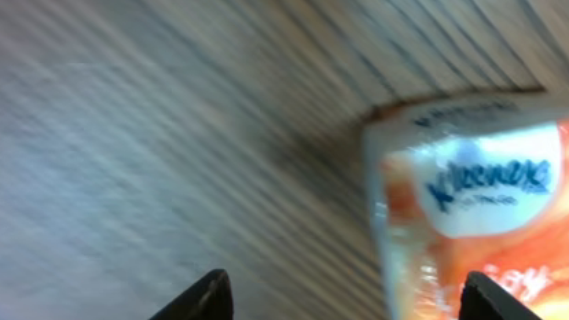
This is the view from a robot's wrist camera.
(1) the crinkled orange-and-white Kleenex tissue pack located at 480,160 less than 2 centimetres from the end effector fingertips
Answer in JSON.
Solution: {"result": false}
